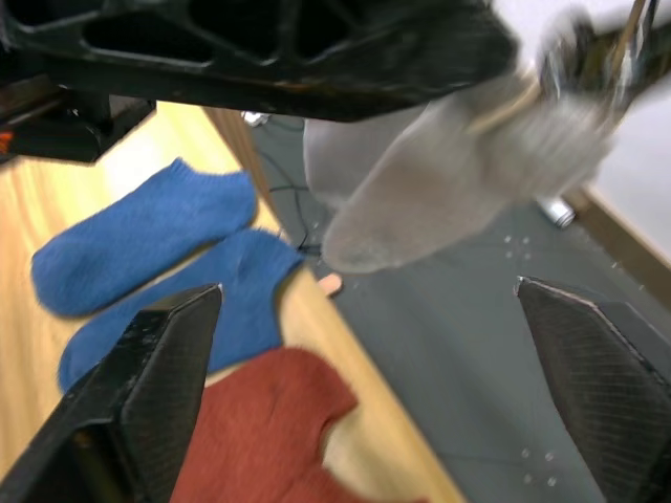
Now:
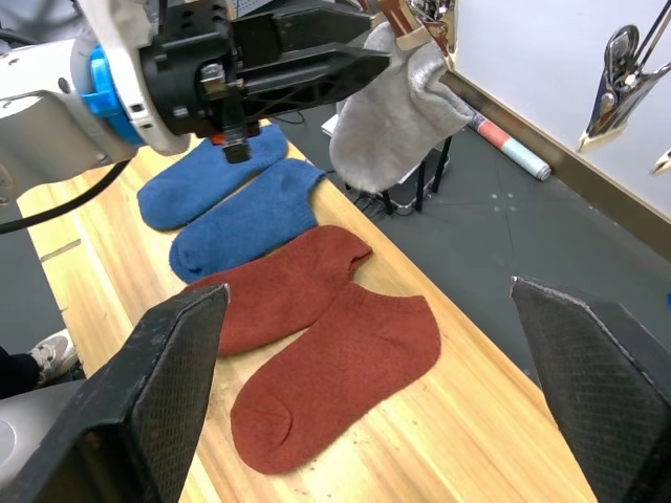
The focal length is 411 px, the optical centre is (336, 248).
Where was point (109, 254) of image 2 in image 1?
out of view
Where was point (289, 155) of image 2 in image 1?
[258, 222]
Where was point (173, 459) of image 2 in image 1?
on the gripper
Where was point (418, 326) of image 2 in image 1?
out of view
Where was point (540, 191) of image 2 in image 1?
[559, 239]
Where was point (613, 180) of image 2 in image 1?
[644, 239]
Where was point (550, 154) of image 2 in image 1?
[577, 199]
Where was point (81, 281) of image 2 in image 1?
out of view
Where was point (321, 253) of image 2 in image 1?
[280, 396]
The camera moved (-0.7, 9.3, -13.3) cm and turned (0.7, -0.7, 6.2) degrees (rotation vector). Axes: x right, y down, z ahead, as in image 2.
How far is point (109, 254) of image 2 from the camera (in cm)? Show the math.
Match in image 1: out of view, so can't triangulate
Depth by eye ~ 42.2 cm
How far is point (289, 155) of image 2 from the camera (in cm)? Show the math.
Match in image 1: (258, 222)
Lens distortion: small
With the camera's turn undone = (258, 222) rotated by (-0.7, 0.7, -6.2) degrees = (261, 235)
Shift in y = 235 - 155 = 80 px
Pixels from centre = 235 - 248 = -13 px
Depth = (focal length * move down - pixels from centre * move ahead) / shift = (411 * 9.3 - (-13) * (-13.3)) / 80 = (3822.3 - 172.9) / 80 = 3649.4 / 80 = 45.6 cm
